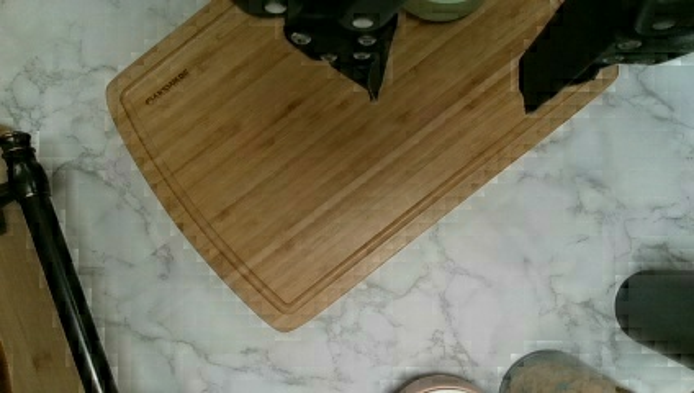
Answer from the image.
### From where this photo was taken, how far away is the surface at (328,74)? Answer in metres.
0.471 m.

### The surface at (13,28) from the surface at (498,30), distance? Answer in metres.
0.471 m.

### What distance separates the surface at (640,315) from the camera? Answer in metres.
0.427 m.

